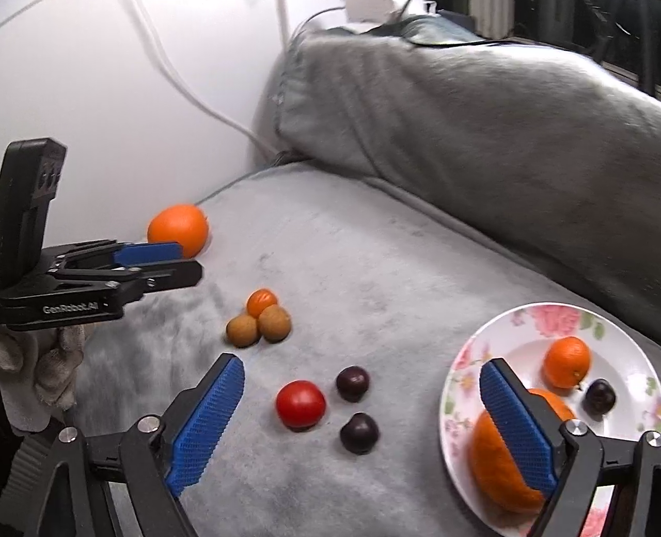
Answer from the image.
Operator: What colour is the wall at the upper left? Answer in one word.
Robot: White
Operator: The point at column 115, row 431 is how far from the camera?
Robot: ~192 mm
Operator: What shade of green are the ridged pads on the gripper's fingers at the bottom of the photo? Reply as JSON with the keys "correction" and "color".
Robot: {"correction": "The ridged pads are not green.", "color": "blue"}
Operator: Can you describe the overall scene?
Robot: Several round fruits or fruit-like items are spread over a soft grey surface, with more of them on a flower-patterned dish at the right. A gripper's two fingers reach in from the bottom, and another black gripper is visible at the left. A long grey cushioned shape and a pale wall form the background.
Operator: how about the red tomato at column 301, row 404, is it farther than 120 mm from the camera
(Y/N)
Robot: Y
